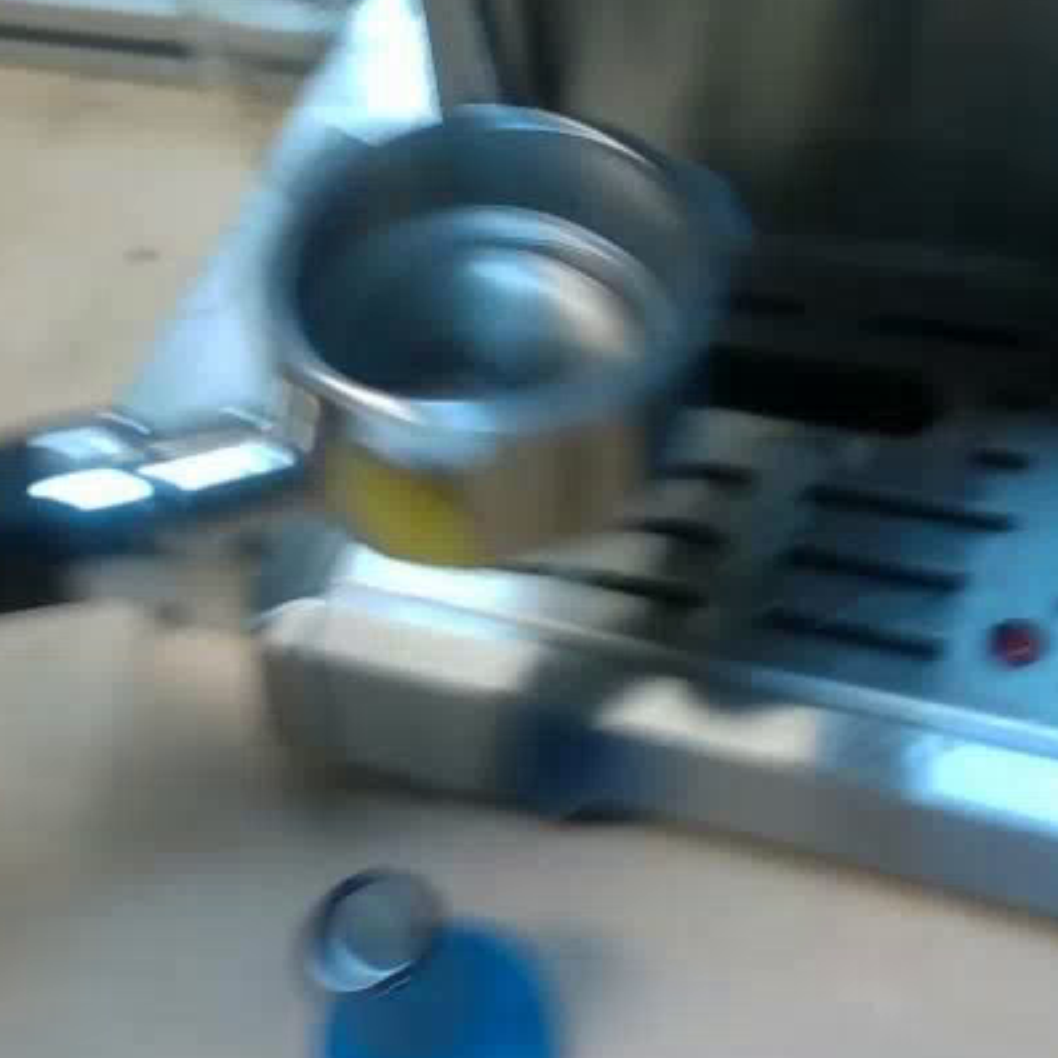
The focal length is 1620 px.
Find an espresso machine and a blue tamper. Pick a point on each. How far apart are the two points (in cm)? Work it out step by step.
Espresso machine: at (971, 587), depth: about 31.8 cm
Blue tamper: at (438, 1056), depth: about 31.2 cm
Difference across the image: about 13.7 cm
Depth difference = 31.8 - 31.2 = 0.6 cm
Total distance = sqrt(difference across the image^2 + depth difference^2) = sqrt(13.7^2 + 0.6^2) = 13.7 cm
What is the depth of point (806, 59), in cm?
33.3
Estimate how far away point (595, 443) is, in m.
0.205
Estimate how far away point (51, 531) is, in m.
0.223
